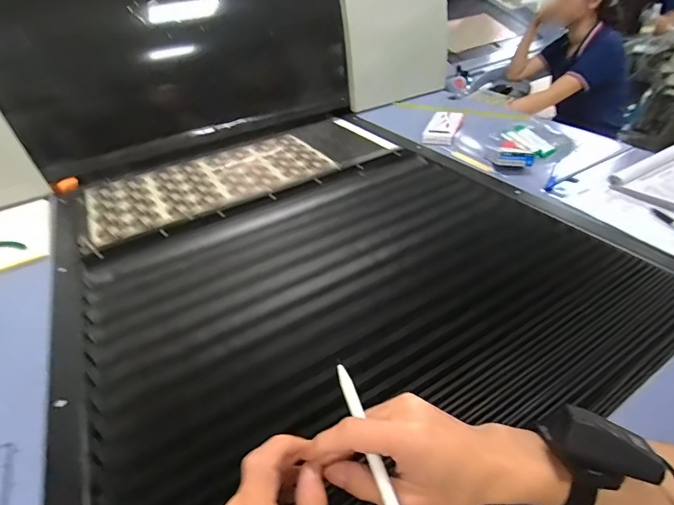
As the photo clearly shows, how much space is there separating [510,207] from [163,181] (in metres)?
0.726

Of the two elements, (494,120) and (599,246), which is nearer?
(599,246)

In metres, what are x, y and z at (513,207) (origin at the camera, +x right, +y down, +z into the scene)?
(0.320, -0.082, 0.661)

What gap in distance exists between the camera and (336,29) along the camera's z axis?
1061 mm

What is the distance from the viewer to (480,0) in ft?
6.766

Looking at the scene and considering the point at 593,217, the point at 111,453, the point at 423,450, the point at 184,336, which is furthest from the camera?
the point at 593,217

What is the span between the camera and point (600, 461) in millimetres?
251

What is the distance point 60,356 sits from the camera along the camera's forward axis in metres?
0.463

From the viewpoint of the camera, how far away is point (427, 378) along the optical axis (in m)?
0.431

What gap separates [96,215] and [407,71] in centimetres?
99.6

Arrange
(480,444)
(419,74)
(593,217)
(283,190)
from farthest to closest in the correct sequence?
(419,74), (283,190), (593,217), (480,444)

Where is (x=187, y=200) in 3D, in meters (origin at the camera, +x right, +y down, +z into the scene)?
(-0.305, -0.106, 0.745)

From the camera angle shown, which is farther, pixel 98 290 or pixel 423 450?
pixel 98 290

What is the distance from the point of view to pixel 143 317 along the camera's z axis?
52.4 cm

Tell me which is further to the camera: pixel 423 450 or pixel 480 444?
pixel 480 444

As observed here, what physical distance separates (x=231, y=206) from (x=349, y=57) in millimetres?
585

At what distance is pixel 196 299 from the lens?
1.829ft

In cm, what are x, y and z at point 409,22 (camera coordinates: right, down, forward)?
(22.0, -69.7, 110.8)

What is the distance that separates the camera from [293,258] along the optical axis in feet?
2.006

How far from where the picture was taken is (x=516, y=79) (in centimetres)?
173.5

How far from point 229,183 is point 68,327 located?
1.351ft

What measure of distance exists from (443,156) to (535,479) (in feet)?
2.259

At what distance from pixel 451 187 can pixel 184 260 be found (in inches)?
20.59
